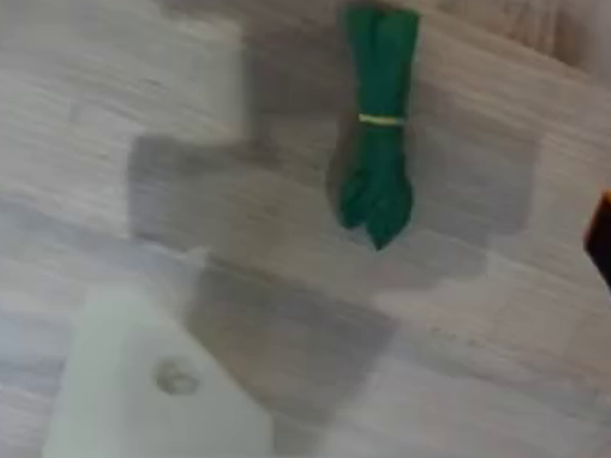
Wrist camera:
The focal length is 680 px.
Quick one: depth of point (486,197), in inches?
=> 12.7
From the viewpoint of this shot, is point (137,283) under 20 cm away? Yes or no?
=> No.
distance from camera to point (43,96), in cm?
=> 28.3
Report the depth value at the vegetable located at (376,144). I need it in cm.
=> 30.3
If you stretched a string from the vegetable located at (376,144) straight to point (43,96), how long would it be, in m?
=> 0.145
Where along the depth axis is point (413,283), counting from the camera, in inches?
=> 12.8
